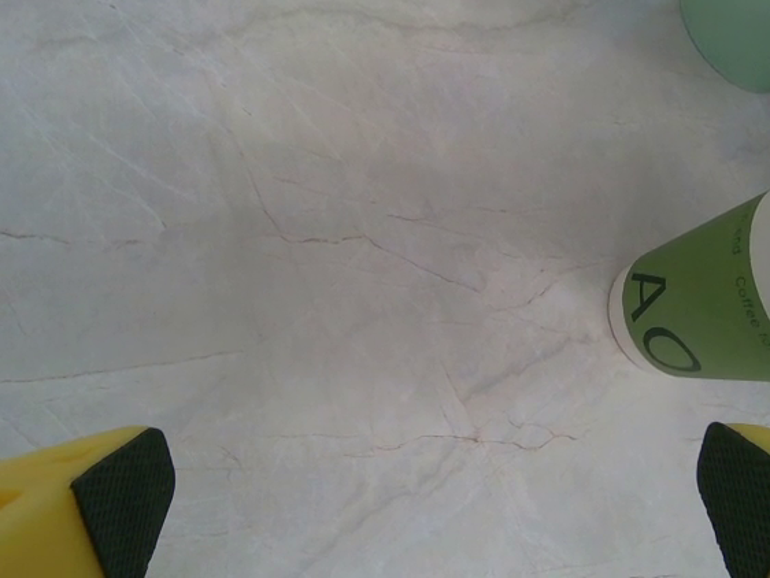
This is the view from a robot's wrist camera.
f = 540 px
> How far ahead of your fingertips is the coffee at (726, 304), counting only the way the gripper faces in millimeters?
101
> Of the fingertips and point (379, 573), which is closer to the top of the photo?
the fingertips
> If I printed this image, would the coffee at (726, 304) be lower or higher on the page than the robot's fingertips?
higher
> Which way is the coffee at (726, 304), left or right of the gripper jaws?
right
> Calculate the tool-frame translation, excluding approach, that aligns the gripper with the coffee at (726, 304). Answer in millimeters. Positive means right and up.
110, -33
